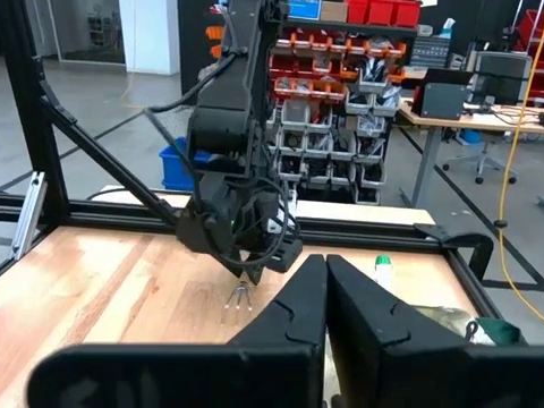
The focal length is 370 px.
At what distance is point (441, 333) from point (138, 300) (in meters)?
0.532

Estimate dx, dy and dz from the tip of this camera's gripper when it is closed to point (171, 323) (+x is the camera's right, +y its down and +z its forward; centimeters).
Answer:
(-14.9, 14.1, 38.4)

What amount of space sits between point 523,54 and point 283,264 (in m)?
3.454

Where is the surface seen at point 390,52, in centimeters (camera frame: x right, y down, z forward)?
(67.2, -85.7, 204.1)

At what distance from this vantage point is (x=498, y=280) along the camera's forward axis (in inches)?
80.09

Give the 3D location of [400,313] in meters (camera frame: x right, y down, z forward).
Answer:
(0.024, 0.021, 0.067)

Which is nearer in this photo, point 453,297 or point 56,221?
point 453,297

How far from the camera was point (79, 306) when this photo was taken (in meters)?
0.514

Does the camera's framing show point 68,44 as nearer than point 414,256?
No

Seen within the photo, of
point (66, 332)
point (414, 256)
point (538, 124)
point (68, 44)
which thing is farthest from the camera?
point (68, 44)

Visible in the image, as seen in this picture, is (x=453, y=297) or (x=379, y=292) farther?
(x=453, y=297)

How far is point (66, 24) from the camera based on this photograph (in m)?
5.863

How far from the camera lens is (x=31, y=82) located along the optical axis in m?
0.576

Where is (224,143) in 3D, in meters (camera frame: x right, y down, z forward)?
(-0.052, -0.067, 0.409)

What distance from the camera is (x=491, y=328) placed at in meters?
0.317

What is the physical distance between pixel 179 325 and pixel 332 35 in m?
2.038

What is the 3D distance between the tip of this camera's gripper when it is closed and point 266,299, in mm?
452

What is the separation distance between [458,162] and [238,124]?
3952mm

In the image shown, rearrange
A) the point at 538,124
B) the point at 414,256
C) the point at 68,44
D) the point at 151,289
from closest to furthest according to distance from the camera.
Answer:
the point at 151,289 < the point at 414,256 < the point at 538,124 < the point at 68,44

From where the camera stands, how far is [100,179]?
9.222 ft

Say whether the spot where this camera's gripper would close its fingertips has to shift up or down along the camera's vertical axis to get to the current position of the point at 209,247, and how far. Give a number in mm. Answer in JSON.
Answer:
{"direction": "down", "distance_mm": 29}

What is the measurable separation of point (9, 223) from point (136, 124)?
3.727 meters

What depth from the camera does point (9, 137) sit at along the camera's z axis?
3.498 meters

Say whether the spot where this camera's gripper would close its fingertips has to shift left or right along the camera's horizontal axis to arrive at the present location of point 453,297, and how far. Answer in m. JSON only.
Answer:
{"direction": "right", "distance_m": 0.271}

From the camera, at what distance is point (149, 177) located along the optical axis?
2.936m

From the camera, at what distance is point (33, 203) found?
0.633 meters

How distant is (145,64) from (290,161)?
14.265 feet
